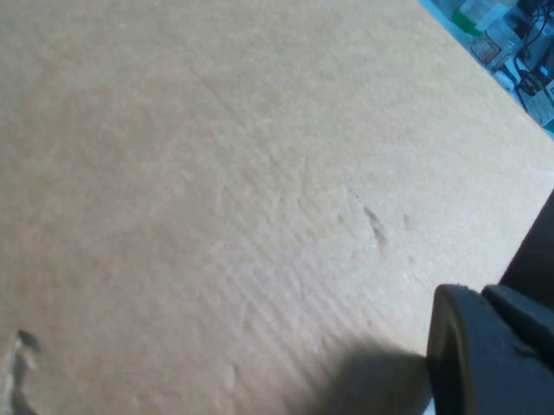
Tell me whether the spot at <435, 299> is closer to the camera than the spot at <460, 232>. yes
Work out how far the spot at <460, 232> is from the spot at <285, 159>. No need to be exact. It's about 6 centimeters.
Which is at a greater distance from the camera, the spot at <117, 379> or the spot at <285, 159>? I'd go with the spot at <285, 159>.
